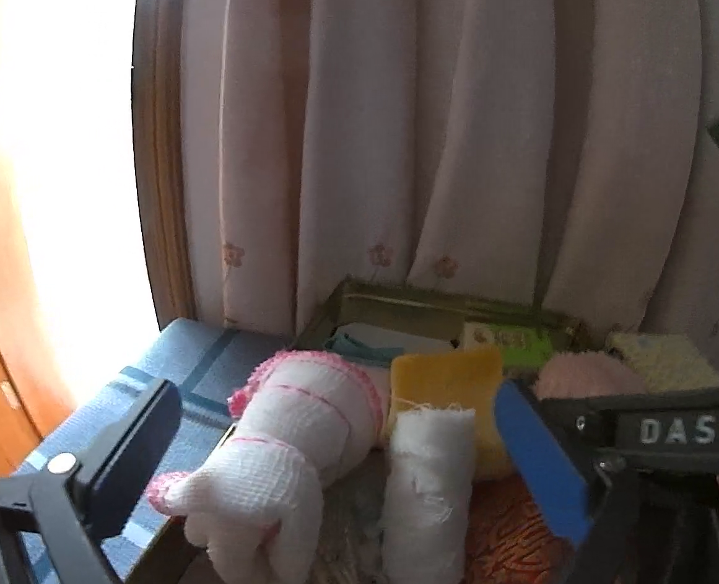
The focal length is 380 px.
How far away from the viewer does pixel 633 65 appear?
0.163m

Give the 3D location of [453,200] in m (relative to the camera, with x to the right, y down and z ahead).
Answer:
(0.062, -0.059, 0.239)

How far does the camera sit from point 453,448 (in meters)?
0.123

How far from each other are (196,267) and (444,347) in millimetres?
245

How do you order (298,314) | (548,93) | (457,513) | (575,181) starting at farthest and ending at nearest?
(298,314)
(575,181)
(548,93)
(457,513)

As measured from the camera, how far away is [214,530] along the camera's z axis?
3.42 inches

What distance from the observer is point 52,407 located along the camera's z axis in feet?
2.790

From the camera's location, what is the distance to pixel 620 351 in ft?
0.751

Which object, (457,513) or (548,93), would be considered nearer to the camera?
(457,513)

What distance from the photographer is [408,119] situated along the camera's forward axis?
223 millimetres

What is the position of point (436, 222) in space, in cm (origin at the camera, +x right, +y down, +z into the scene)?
(5.2, -4.7, 25.2)

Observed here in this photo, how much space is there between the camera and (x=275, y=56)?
195mm

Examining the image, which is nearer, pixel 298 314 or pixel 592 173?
pixel 592 173

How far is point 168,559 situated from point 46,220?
0.840 m

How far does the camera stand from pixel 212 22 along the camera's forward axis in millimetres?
233

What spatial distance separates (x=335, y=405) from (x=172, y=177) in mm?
281

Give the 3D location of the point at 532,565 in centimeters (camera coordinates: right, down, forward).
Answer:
(6.9, 10.8, 10.9)

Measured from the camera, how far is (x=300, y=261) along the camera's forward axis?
0.280m

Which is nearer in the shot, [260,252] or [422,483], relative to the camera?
[422,483]

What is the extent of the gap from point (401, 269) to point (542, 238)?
4.33 inches

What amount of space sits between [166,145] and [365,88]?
20.0 centimetres

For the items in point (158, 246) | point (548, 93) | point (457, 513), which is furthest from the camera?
point (158, 246)

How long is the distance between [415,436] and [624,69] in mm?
246
